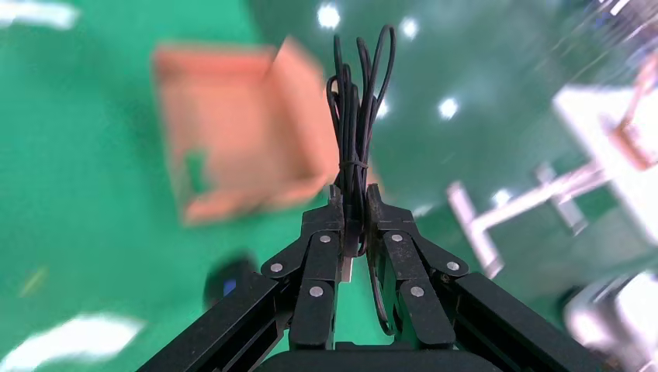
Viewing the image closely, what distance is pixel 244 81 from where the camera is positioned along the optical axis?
53.4 cm

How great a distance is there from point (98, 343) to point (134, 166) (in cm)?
20.0

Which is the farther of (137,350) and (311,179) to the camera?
(311,179)

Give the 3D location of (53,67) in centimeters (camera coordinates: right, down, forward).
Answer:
(-35.3, -15.6, 42.6)

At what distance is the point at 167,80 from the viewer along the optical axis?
0.48 meters

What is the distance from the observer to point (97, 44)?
0.47 meters

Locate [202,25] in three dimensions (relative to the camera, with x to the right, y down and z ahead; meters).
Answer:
(-0.216, -0.277, 0.565)

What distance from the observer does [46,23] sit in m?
0.45

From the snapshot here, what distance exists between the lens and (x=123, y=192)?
0.40 m

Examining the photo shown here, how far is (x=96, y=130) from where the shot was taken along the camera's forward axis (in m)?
0.41

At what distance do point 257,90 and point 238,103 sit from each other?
4.4 centimetres

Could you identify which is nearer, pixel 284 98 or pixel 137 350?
pixel 137 350

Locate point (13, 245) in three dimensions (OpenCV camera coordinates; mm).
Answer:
(-315, 55, 332)

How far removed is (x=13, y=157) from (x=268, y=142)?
0.29 m

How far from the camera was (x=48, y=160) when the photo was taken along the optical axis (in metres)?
0.38

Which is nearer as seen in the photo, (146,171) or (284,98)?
(146,171)

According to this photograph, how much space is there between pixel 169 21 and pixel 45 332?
0.46 meters

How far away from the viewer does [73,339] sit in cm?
32.0

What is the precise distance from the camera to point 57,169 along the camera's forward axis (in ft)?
1.24

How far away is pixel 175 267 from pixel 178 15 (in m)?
0.42

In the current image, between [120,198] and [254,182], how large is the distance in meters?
0.16
